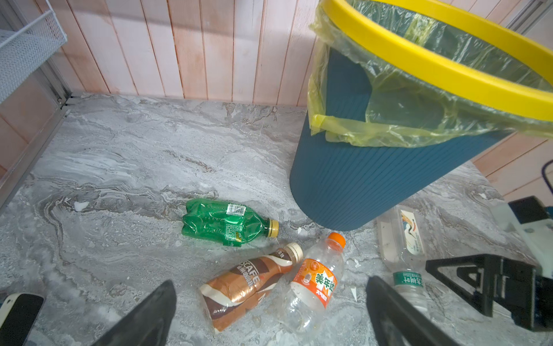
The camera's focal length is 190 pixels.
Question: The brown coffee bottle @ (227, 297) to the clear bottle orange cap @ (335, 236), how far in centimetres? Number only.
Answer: 19.4

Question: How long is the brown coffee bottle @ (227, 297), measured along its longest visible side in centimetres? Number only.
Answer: 15.9

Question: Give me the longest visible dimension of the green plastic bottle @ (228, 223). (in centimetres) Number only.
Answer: 15.3

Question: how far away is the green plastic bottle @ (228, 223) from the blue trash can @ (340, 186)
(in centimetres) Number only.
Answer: 18.6

